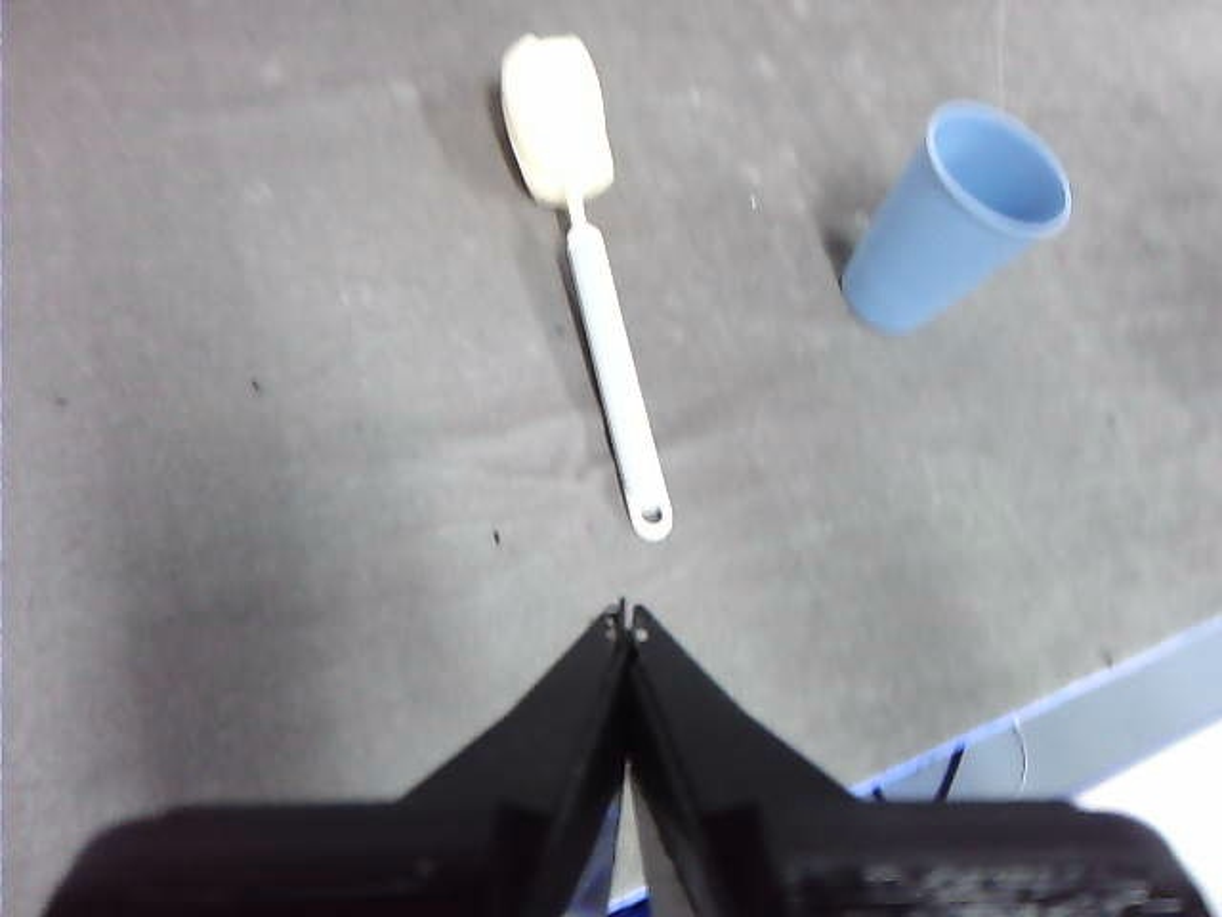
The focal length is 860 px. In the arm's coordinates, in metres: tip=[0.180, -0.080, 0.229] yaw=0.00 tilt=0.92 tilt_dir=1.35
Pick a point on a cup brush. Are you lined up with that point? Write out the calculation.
Cup brush: pixel (594, 306)
Where the gripper would land if lowered vertically: (457, 831)
Error right in the image ≈ 0.042 m
Error up in the image ≈ 0.240 m
Image right, in the arm's axes = (cos(yaw), sin(yaw)) = (cos(0.00), sin(0.00)) = (1.000, 0.000)
Image up, in the arm's axes = (-sin(yaw), cos(yaw)) = (0.000, 1.000)
Move = error right × image right + error up × image up = 0.042 × (1.000, 0.000) + 0.240 × (0.000, 1.000) = (0.042, 0.240) m
Goal = tip + move = (0.180, -0.080) + (0.042, 0.240) = (0.222, 0.160) m
Distance to move = √(0.042² + 0.240²) = 0.244 m
Lined up (within 0.02 m)? 0.244 ≥ 0.02, so no
